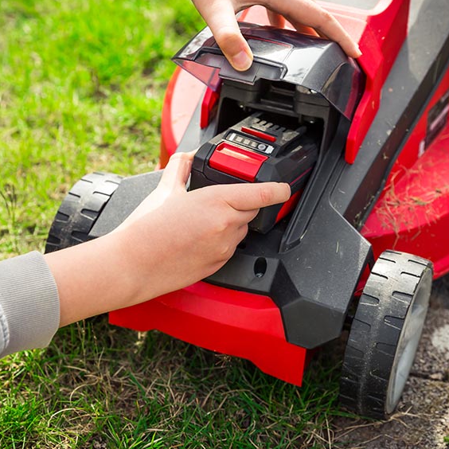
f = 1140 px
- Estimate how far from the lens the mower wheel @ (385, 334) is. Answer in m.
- 1.030 m
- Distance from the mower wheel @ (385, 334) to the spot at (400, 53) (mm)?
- 329 mm
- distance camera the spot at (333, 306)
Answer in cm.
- 103.5 cm
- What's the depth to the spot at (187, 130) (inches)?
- 46.7 in
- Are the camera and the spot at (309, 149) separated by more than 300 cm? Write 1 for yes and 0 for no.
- 0
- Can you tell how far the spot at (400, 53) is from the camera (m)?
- 1.202 m
